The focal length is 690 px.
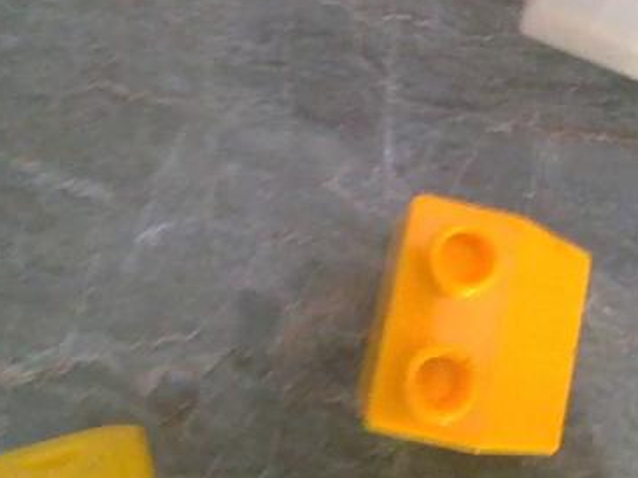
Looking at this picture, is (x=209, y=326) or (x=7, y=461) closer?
(x=7, y=461)

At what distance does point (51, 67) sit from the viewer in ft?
0.411

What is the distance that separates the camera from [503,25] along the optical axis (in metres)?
0.126

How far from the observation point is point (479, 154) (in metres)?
0.123

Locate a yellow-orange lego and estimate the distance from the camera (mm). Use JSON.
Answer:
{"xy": [475, 326], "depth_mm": 89}

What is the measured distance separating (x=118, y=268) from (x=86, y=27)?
4.4 cm

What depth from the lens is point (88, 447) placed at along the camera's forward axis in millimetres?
88

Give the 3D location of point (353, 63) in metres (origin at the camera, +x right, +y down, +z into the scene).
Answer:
(0.006, -0.032, 0.125)

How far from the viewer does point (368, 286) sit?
120 mm

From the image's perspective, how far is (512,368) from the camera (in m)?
0.091

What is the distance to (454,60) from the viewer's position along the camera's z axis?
125 millimetres

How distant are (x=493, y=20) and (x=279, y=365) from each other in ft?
0.244

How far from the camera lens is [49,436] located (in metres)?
0.117

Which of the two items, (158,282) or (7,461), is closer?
(7,461)

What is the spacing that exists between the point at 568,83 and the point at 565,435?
6.4 centimetres

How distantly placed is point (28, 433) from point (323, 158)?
0.066 m

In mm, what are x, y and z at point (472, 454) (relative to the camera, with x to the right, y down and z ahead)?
(26, 36, 116)

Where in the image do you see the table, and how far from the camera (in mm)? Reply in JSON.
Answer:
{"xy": [99, 46], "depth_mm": 126}
